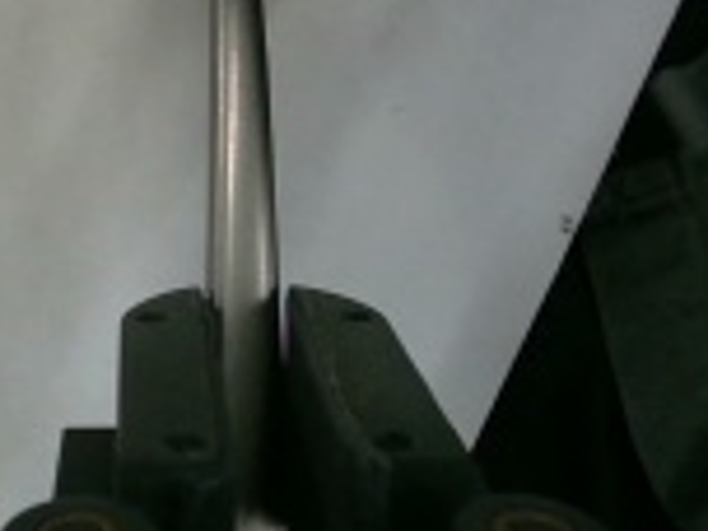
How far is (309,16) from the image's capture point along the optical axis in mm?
164

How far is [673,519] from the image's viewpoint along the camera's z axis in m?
0.252

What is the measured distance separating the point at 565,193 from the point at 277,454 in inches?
3.97

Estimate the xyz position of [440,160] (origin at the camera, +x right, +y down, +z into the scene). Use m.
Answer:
(0.013, -0.017, 0.171)

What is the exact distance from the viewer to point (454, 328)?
0.558ft

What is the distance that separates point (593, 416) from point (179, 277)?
0.134m

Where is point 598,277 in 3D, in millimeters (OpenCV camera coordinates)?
(57, 3, 261)

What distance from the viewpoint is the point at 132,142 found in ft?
0.495

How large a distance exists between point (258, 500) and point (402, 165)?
8.6 centimetres

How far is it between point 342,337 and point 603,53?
111 millimetres

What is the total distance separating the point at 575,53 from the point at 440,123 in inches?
1.12

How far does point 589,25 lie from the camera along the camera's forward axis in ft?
0.603

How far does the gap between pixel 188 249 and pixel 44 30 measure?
0.039 metres

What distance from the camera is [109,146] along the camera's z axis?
0.149 m

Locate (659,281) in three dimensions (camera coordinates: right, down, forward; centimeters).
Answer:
(7.1, 0.4, 26.2)

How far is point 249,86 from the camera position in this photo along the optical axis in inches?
3.75

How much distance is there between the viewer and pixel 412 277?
0.168 metres

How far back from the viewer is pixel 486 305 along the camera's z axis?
173 millimetres
